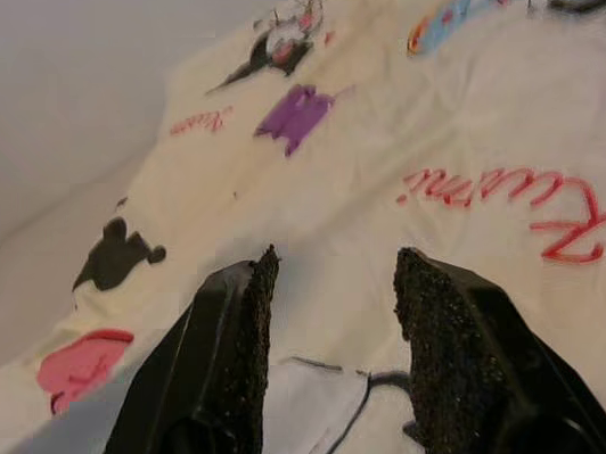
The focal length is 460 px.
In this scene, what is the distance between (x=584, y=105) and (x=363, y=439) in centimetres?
20.7

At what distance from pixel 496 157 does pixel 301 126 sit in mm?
227

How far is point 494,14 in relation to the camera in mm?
388

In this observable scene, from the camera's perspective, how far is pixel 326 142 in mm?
399

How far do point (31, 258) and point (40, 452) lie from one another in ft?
2.076

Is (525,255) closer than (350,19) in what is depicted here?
Yes

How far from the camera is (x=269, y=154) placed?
0.453 m

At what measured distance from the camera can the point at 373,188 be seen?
1.021 feet

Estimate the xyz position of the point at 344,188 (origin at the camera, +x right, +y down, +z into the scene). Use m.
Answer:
(0.029, -0.027, 0.329)

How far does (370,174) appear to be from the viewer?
1.063 ft

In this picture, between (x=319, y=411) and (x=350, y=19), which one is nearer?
(x=319, y=411)

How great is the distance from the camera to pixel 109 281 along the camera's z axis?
437 mm

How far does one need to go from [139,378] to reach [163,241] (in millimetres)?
390

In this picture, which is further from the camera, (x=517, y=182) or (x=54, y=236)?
(x=54, y=236)

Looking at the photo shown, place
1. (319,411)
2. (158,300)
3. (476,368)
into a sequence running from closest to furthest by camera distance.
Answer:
1. (476,368)
2. (319,411)
3. (158,300)

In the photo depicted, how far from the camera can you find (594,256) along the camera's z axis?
18.8 centimetres

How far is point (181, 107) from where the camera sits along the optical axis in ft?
2.538

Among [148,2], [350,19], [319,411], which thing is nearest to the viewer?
[319,411]

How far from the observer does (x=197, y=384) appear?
63 millimetres

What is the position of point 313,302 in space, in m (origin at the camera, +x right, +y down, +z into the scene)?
(0.006, 0.041, 0.252)

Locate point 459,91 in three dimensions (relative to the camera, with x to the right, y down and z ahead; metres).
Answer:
(0.112, -0.097, 0.337)

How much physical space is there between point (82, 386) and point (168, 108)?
0.616m
